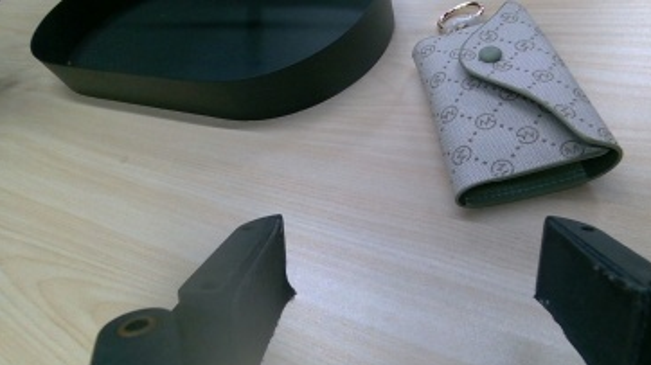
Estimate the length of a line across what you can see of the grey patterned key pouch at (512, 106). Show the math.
Physical span ≈ 6.0 cm
Edges: (441, 139), (574, 79)
Span in pixels = √((574 - 441)² + (139 - 79)²) = 146 px
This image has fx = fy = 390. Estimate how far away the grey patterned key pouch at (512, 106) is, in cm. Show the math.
Depth = focal length × physical span / span in pixels = 390 × 6.0 / 146 = 16.0 cm
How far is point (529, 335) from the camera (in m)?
0.14
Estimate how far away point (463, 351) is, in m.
0.14
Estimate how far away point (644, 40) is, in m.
0.20
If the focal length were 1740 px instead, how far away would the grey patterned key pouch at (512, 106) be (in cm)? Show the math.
Depth = focal length × physical span / span in pixels = 1740 × 6.0 / 146 = 71.5 cm
